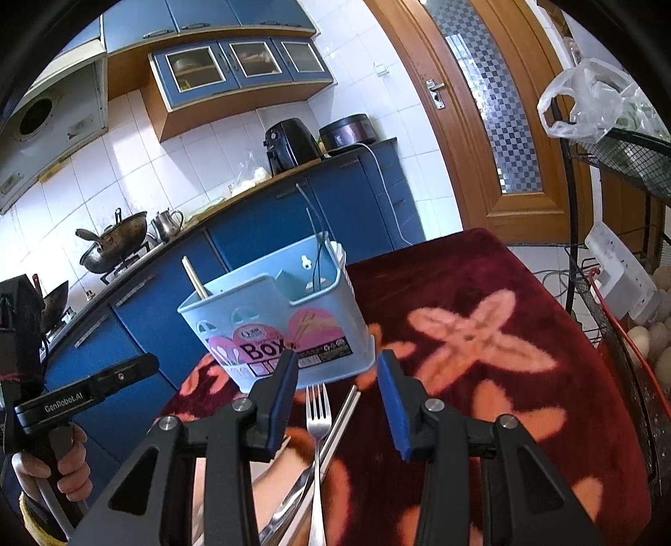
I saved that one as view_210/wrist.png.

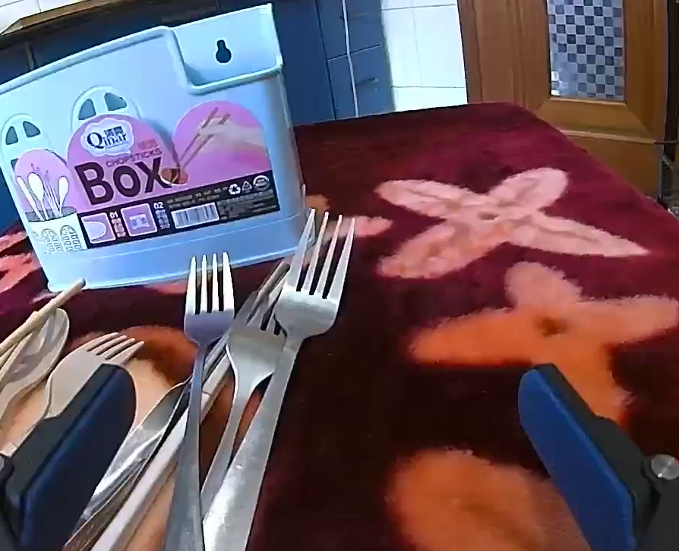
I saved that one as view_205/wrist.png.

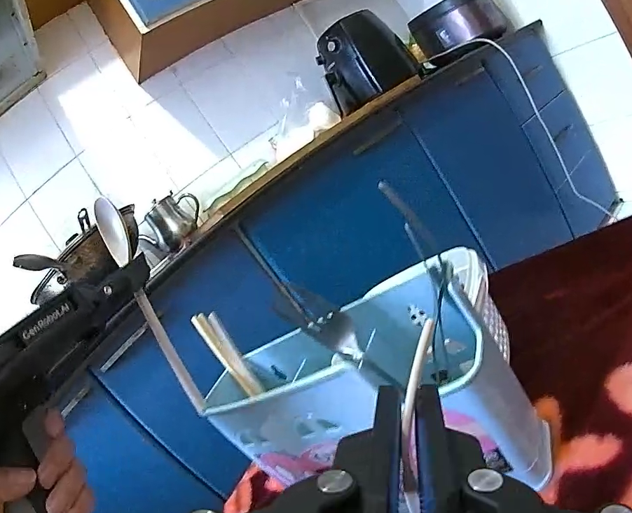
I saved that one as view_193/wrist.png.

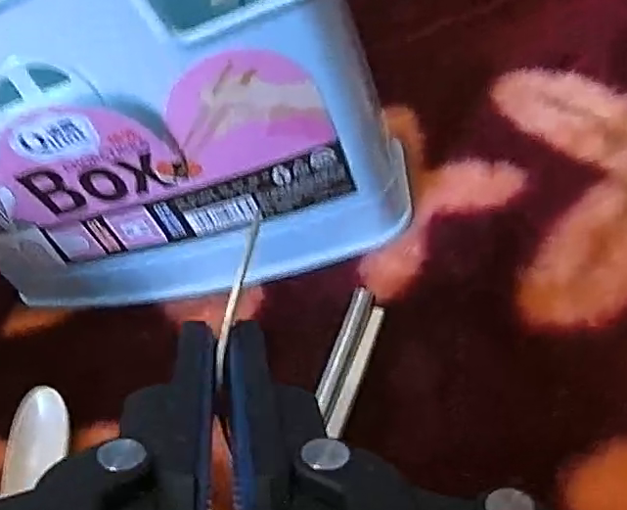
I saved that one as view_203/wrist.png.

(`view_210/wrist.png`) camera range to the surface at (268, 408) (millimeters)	78
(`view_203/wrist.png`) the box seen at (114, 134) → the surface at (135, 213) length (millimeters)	38
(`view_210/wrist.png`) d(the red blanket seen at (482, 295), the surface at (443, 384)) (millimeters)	139
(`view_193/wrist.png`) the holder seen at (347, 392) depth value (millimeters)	205
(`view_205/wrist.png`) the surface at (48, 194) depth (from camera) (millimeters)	236
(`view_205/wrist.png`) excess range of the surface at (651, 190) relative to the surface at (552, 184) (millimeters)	993
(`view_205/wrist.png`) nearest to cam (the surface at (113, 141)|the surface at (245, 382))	surface at (245, 382)
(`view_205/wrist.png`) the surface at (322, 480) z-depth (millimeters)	130
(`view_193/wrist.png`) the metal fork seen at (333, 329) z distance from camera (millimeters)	242
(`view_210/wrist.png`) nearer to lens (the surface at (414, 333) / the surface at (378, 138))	surface at (414, 333)
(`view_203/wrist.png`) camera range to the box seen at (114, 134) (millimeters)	178
